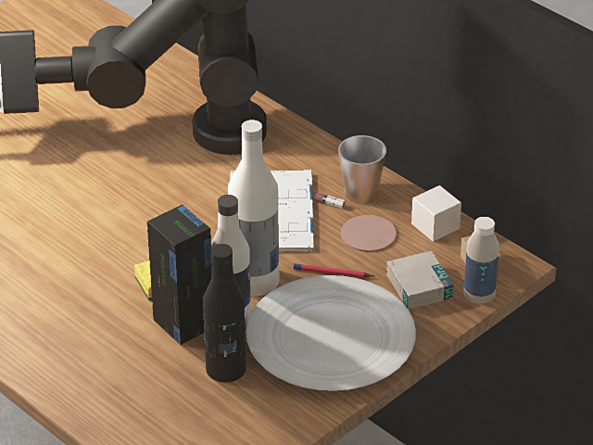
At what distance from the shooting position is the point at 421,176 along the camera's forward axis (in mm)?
3651

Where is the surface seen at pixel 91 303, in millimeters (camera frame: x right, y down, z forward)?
(-318, 126, 3048)

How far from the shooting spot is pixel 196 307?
116.24 inches

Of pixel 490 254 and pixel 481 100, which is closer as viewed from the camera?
pixel 490 254

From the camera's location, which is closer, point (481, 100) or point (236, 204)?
point (236, 204)

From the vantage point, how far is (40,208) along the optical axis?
3.229 metres

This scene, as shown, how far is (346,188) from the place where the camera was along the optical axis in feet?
10.591

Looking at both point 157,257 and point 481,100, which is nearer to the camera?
point 157,257

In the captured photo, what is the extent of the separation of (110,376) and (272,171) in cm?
53.5

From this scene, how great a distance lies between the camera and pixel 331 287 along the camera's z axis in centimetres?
305.7

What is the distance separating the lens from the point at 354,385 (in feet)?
9.469

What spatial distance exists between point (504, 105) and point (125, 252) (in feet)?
2.370

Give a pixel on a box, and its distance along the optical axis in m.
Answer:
(420, 280), 3.043 m

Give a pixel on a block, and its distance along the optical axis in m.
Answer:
(435, 213), 3.127 m

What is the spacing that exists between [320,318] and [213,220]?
11.67 inches

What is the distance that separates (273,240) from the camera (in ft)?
9.870

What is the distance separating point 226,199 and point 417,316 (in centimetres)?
36.9

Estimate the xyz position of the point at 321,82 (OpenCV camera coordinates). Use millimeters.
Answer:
(48, -267, 3738)

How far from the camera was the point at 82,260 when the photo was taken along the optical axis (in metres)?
3.126
